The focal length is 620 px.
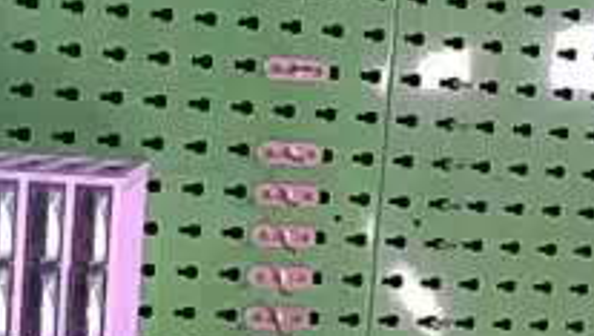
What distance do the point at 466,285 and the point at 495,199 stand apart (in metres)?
0.119

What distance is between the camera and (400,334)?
77.8 centimetres

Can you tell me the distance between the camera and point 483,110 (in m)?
0.752

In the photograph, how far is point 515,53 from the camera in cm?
74.5

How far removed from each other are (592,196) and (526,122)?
133 mm

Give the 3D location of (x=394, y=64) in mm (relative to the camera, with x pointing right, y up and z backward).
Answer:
(118, 125, -736)

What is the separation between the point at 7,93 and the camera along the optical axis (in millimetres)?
708

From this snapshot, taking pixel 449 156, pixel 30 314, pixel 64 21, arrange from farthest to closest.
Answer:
pixel 449 156, pixel 64 21, pixel 30 314

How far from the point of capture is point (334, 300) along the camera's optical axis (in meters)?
0.766

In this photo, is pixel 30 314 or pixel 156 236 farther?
pixel 156 236

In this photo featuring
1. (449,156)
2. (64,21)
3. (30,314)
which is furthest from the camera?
(449,156)

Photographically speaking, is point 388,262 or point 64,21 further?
point 388,262

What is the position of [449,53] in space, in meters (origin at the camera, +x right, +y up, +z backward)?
(0.186, 0.140, -0.738)

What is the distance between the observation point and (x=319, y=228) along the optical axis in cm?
75.4

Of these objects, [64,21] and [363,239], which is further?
[363,239]

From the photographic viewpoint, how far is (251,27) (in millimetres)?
741

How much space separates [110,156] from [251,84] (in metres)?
0.181

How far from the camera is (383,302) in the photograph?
2.532ft

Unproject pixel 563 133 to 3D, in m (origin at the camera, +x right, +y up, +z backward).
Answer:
(0.343, 0.044, -0.777)

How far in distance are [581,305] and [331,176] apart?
36.9cm

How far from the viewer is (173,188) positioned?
735 mm

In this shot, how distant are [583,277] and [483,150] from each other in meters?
0.215

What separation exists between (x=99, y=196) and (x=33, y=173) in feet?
0.200
